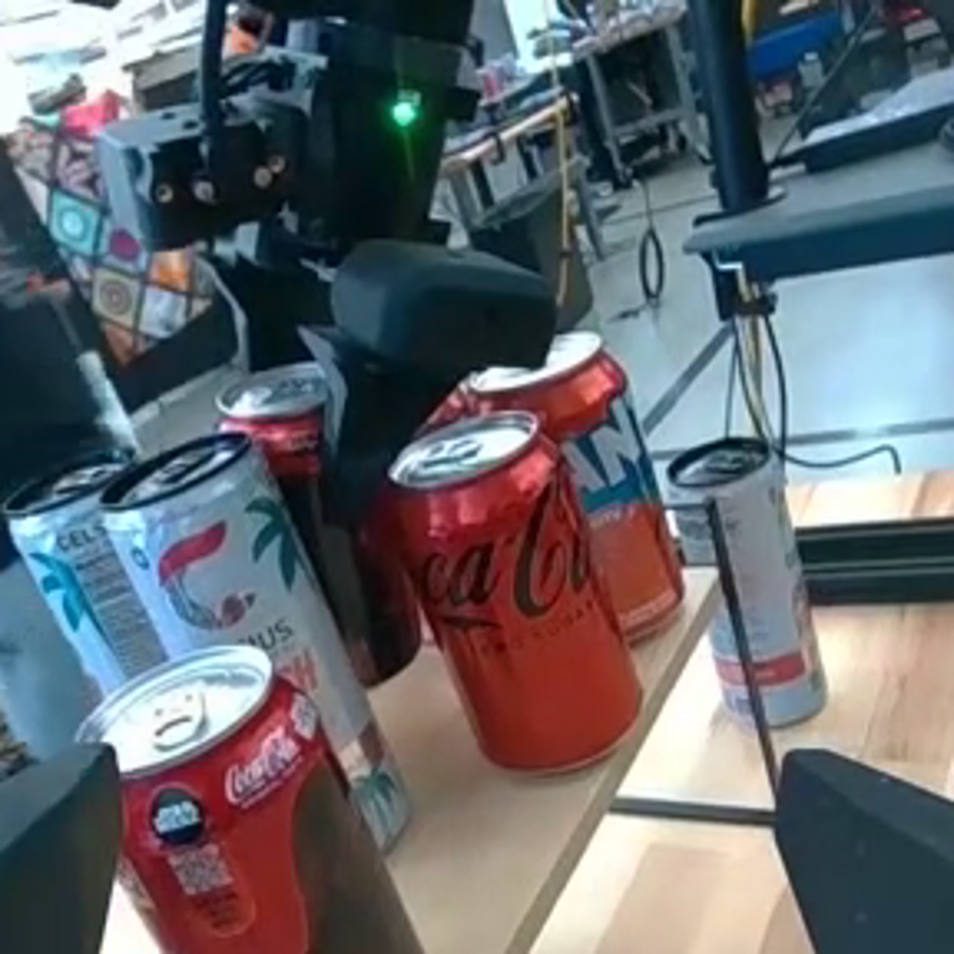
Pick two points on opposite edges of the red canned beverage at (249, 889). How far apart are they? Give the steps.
Actual span ≈ 5.9 cm
Endpoints: (155, 931), (369, 836)
Span in the image = √((369 - 155)² + (931 - 836)²) = 234 px
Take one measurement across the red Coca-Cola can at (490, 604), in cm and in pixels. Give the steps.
Actual span ≈ 5.9 cm
Endpoints: (432, 624), (595, 568)
Span in the image = √((595 - 432)² + (624 - 568)²) = 172 px
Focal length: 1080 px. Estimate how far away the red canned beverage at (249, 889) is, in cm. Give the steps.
Distance from the camera = focal length · actual span / span in the image = 1080 · 5.9 / 234 = 27.2 cm
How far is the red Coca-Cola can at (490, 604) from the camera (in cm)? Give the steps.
Distance from the camera = focal length · actual span / span in the image = 1080 · 5.9 / 172 = 37.0 cm
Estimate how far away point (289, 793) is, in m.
0.259
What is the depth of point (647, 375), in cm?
361.7
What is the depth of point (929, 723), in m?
0.560
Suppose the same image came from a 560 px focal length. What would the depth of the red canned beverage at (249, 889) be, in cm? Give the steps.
Distance from the camera = focal length · actual span / span in the image = 560 · 5.9 / 234 = 14.1 cm
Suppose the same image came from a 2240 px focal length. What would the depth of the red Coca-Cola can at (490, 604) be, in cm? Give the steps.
Distance from the camera = focal length · actual span / span in the image = 2240 · 5.9 / 172 = 76.8 cm
